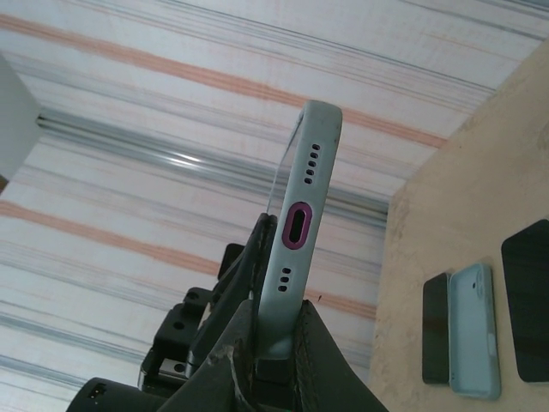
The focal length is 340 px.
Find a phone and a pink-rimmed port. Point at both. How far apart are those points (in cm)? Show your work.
Phone: at (310, 156), depth ~ 9.0 cm
Pink-rimmed port: at (300, 212), depth ~ 8.8 cm
Difference in the image plane ~ 1.5 cm
Depth difference = 9.0 - 8.8 = 0.2 cm
Distance = sqrt(difference in the image plane**2 + depth difference**2) = sqrt(1.5**2 + 0.2**2) = 1.5 cm
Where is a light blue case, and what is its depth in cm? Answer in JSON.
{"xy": [472, 324], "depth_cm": 40.3}
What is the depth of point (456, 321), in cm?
43.3
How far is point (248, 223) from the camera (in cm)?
85.3
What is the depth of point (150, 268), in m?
0.788
